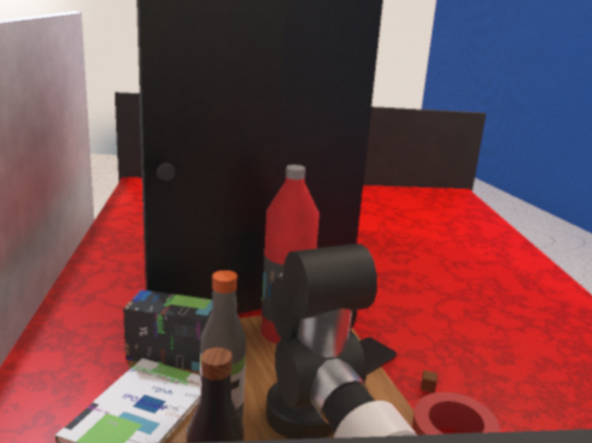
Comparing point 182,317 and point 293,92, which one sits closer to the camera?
point 182,317

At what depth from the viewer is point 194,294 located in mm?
1035

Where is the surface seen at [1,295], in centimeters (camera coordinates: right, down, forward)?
(-57.6, 14.5, 116.2)

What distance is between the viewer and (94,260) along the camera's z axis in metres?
1.279

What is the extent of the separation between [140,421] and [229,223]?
0.358 meters

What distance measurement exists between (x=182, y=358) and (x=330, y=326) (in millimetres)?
331

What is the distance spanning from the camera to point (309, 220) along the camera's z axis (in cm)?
93.7

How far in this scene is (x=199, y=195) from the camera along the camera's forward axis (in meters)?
0.971

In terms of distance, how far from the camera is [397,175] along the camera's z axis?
1.909 metres

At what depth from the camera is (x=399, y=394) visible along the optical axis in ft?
2.962

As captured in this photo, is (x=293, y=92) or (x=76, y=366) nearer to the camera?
(x=76, y=366)

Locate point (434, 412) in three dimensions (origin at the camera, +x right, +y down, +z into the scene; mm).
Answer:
(198, 273, 818)

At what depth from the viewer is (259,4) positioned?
35.49 inches

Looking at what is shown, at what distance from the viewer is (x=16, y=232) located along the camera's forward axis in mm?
1226

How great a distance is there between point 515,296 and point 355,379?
68.9 cm

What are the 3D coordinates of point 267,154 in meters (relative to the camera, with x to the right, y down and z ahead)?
(-0.050, -0.117, 1.003)

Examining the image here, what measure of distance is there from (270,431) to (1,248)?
0.681 meters

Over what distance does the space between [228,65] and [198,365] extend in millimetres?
479

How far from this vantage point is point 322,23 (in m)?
0.981

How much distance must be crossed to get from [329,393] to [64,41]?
1.248 metres
